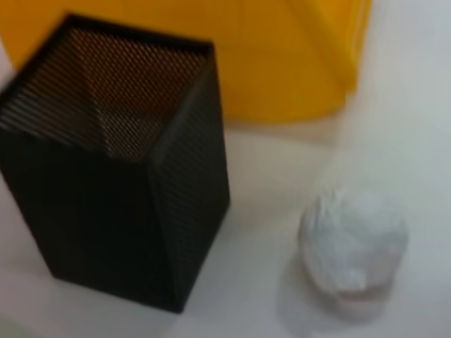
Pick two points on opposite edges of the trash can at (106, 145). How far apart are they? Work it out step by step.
Real span ≈ 12.8 cm
Edges: (78, 284), (131, 29)
Apparent span = √((131 − 78)² + (284 − 29)²) = 260 px
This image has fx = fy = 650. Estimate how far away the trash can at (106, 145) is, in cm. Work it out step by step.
Depth = focal length × real span ÷ apparent span = 650 × 12.8 ÷ 260 = 32.0 cm
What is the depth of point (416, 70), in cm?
42.3
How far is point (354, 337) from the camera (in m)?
0.30
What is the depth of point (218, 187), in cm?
32.3
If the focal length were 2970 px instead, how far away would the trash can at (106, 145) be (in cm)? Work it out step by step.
Depth = focal length × real span ÷ apparent span = 2970 × 12.8 ÷ 260 = 146.2 cm
